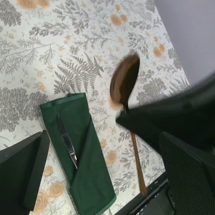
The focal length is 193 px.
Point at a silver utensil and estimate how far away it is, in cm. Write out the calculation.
Pixel: (67, 141)
Edge pixels: (57, 115), (77, 167)
Size in pixels = √((77 − 57)² + (167 − 115)²) = 56 px
True size ≈ 11.4 cm
Depth = focal length × true size ÷ size in pixels = 193 × 11.4 ÷ 56 = 39.3 cm
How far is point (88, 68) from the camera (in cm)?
48.6
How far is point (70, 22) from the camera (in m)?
0.49
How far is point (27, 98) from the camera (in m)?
0.39
